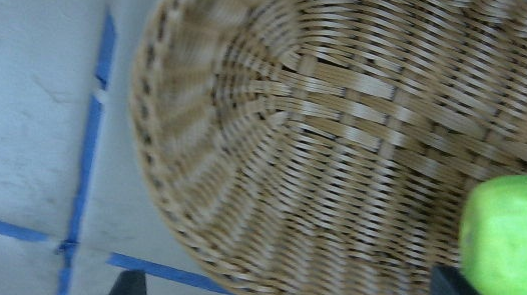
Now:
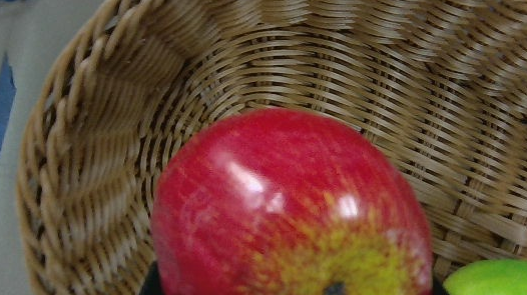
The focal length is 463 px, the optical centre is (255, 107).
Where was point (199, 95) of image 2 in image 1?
[262, 38]
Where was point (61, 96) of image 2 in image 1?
[158, 39]
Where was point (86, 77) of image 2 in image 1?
[177, 25]
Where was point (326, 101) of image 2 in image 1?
[370, 43]
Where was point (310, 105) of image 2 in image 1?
[355, 46]
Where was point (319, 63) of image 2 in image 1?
[363, 9]
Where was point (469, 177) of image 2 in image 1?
[499, 110]
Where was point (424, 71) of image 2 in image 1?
[459, 16]
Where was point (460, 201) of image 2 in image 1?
[490, 130]
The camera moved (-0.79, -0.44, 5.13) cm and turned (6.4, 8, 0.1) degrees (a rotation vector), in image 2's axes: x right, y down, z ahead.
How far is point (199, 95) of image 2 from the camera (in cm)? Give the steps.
In image 1: (262, 38)
Lens distortion: small
Corrected for the turn = (262, 38) rotated by (-6.4, -8, -0.1) degrees = (197, 90)
Parallax in y = 90 - 95 = -5 px, too small to triangulate
Depth by eye ≈ 23.9 cm
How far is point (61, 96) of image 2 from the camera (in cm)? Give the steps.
In image 1: (158, 39)
Lens distortion: small
Corrected for the turn = (158, 39) rotated by (-6.4, -8, -0.1) degrees = (89, 90)
Parallax in x = 89 - 61 = 28 px
Pixels from centre = 89 - 255 = -166 px
Depth = (focal length · move right - pixels from centre · move ahead) / parallax = (463 · (-0.79) - (-166) · 5.13) / 28 = (-365.77 - (-851.58)) / 28 = 485.81 / 28 = 17.4 cm
